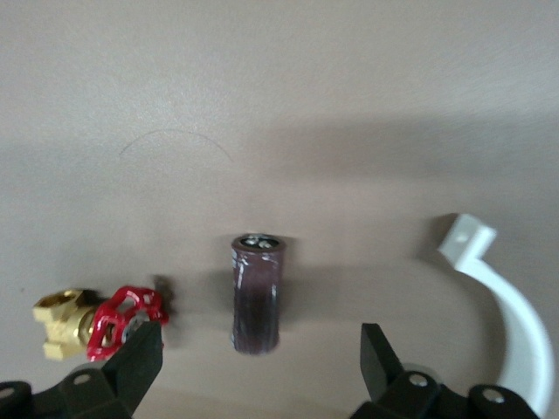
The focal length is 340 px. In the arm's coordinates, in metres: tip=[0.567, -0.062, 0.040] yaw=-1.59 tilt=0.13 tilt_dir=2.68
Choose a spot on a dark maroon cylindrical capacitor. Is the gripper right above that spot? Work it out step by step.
Dark maroon cylindrical capacitor: pixel (258, 292)
Where the gripper would land: (265, 320)
Offset right in the image ≈ -0.003 m
Offset up in the image ≈ 0.016 m
Image right, in the arm's axes = (cos(yaw), sin(yaw)) = (cos(-1.59), sin(-1.59)) = (-0.019, -1.000)
Image up, in the arm's axes = (-sin(yaw), cos(yaw)) = (1.000, -0.019)
Move = offset right × image right + offset up × image up = -0.003 × (-0.019, -1.000) + 0.016 × (1.000, -0.019) = (0.016, 0.003) m
New position = tip + move = (0.567, -0.062) + (0.016, 0.003) = (0.583, -0.059) m
Length of the move = √(0.016² + 0.003²) = 0.016 m
Lined up (within 0.02 m)? 0.016 < 0.02, so yes
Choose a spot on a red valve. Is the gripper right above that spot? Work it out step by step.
Red valve: pixel (97, 318)
Where the gripper would land: (265, 320)
Offset right in the image ≈ -0.082 m
Offset up in the image ≈ 0.010 m
Image right, in the arm's axes = (cos(yaw), sin(yaw)) = (cos(-1.59), sin(-1.59)) = (-0.019, -1.000)
Image up, in the arm's axes = (-sin(yaw), cos(yaw)) = (1.000, -0.019)
Move = offset right × image right + offset up × image up = -0.082 × (-0.019, -1.000) + 0.010 × (1.000, -0.019) = (0.012, 0.082) m
New position = tip + move = (0.567, -0.062) + (0.012, 0.082) = (0.579, 0.020) m
Length of the move = √(0.012² + 0.082²) = 0.083 m
Lined up (within 0.02 m)? 0.083 ≥ 0.02, so no
